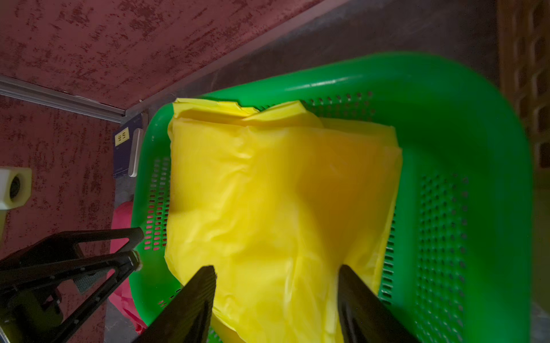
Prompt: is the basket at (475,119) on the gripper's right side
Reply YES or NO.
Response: YES

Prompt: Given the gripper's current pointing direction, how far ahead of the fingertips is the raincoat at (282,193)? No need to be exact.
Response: Around 3 in

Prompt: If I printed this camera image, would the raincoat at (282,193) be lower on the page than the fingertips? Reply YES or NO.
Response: NO

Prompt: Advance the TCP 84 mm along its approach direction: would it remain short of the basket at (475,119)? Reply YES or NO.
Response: NO

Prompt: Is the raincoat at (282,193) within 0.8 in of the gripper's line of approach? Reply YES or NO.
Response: YES

